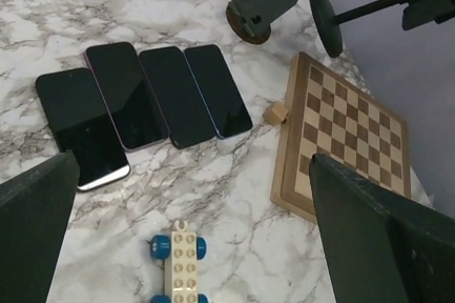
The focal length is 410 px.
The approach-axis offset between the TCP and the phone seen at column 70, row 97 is 245 mm.
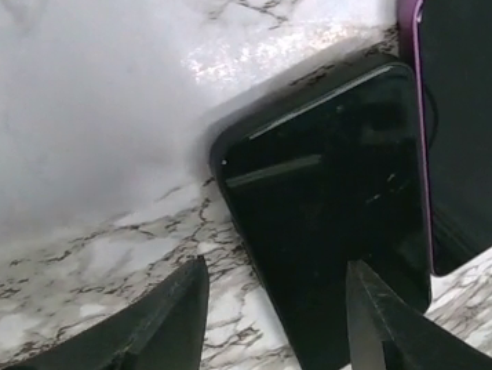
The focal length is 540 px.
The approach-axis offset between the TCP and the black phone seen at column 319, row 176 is 39 mm.
